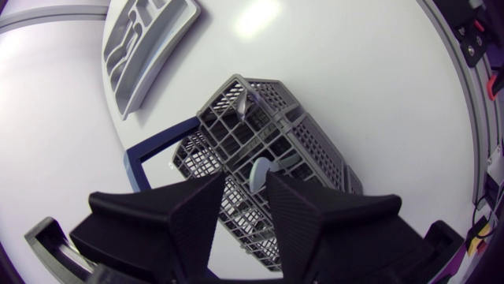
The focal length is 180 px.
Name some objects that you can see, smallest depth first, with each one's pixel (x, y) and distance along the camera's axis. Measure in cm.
1. dark blue frame: [134, 157], 11.1 cm
2. gray plastic cutlery basket: [246, 120], 15.2 cm

